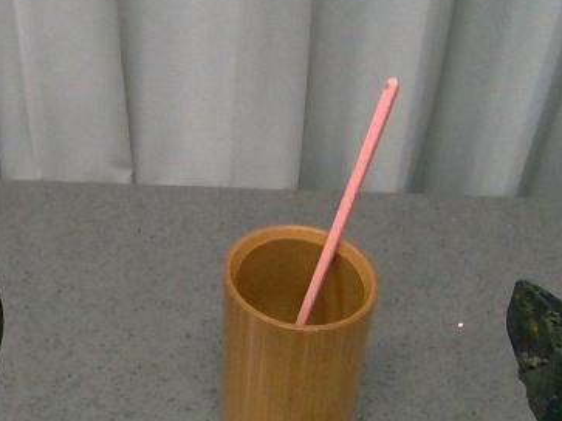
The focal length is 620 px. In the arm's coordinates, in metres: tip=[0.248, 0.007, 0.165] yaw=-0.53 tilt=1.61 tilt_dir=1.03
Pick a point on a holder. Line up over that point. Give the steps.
Holder: at (299, 384)
Spot straight below the gripper: below the image
Gap right in the image ≈ 0.043 m
Gap up in the image ≈ 0.147 m
Image right, in the arm's axes = (cos(yaw), sin(yaw)) = (cos(-0.53), sin(-0.53)) = (0.863, -0.506)
Image up, in the arm's axes = (-sin(yaw), cos(yaw)) = (0.506, 0.863)
Move = gap right × image right + gap up × image up = 0.043 × (0.863, -0.506) + 0.147 × (0.506, 0.863) = (0.111, 0.105) m
New position = tip + move = (0.248, 0.007) + (0.111, 0.105) = (0.359, 0.112) m
Length of the move = √(0.111² + 0.105²) = 0.153 m
Lined up before the move (within 0.02 m)? 0.153 ≥ 0.02, so no
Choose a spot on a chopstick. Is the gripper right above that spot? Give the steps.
Chopstick: at (347, 198)
Spot straight below the gripper: below the image
Gap right in the image ≈ 0.076 m
Gap up in the image ≈ 0.216 m
Image right, in the arm's axes = (cos(yaw), sin(yaw)) = (cos(-0.53), sin(-0.53)) = (0.863, -0.506)
Image up, in the arm's axes = (-sin(yaw), cos(yaw)) = (0.506, 0.863)
Move = gap right × image right + gap up × image up = 0.076 × (0.863, -0.506) + 0.216 × (0.506, 0.863) = (0.175, 0.148) m
New position = tip + move = (0.248, 0.007) + (0.175, 0.148) = (0.423, 0.155) m
Length of the move = √(0.175² + 0.148²) = 0.229 m
Lined up (within 0.02 m)? 0.229 ≥ 0.02, so no
